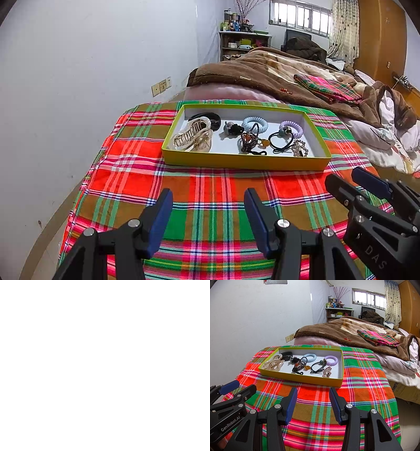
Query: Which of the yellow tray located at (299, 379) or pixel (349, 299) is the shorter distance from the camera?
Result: the yellow tray located at (299, 379)
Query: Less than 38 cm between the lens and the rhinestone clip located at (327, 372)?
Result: yep
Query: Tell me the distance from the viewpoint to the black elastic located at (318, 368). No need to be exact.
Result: 28 cm
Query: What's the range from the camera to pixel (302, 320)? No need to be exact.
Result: 140 cm
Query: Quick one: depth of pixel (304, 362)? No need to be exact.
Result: 31 cm
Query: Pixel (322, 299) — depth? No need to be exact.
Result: 171 cm
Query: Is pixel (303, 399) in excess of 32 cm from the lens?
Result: nope
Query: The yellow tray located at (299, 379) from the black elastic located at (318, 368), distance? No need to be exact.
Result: 8 cm
